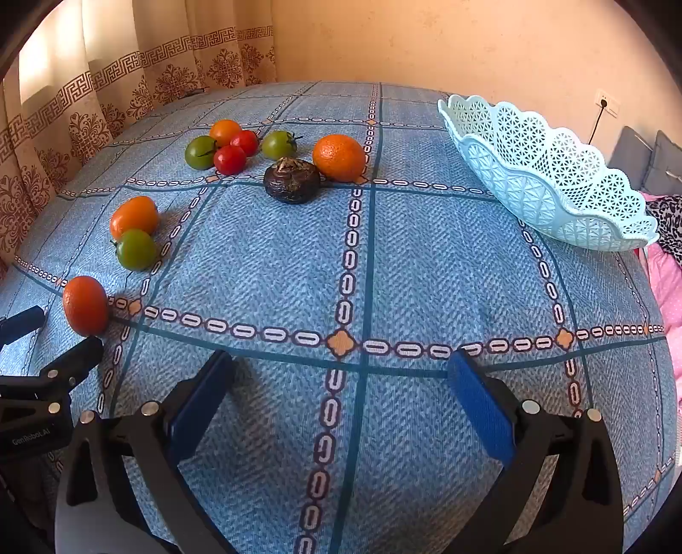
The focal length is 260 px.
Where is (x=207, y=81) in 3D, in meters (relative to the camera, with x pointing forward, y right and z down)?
(0.568, -0.409, -0.619)

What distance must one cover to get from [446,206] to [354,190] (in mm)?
68

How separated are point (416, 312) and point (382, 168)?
0.13m

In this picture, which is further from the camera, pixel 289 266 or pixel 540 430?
pixel 289 266

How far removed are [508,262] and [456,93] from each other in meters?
1.07

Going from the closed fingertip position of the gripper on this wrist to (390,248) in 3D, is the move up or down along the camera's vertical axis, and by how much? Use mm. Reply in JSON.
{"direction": "up", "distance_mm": 55}

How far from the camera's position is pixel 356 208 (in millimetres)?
171

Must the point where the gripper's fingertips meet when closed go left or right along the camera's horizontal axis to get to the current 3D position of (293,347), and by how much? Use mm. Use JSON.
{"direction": "left", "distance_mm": 22}

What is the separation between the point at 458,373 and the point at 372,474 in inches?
2.13

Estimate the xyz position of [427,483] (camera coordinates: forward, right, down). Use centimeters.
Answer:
(7.7, 3.6, 8.2)

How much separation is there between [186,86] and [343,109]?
0.54m

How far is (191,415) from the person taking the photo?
68 millimetres

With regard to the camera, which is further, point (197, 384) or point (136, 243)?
point (136, 243)

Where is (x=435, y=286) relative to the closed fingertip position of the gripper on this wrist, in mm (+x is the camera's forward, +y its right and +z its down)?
(5, 51, -33)

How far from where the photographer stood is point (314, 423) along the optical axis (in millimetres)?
95

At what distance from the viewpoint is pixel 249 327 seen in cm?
12.2

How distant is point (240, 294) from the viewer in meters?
0.13

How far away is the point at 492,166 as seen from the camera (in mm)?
119

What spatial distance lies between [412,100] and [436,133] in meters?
0.15

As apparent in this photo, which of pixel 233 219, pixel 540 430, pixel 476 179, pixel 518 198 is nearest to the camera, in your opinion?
pixel 540 430

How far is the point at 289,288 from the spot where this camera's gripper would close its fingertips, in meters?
0.04

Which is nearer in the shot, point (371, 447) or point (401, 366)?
point (371, 447)

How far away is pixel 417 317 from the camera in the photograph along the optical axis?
0.407 ft

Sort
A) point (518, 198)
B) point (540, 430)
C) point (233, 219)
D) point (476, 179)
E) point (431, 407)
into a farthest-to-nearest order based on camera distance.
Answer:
point (476, 179)
point (233, 219)
point (518, 198)
point (431, 407)
point (540, 430)

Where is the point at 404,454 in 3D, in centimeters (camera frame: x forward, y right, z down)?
(8.6, 2.7, 7.1)

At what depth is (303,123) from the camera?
26.4 cm

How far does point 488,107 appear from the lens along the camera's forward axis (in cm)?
19.8
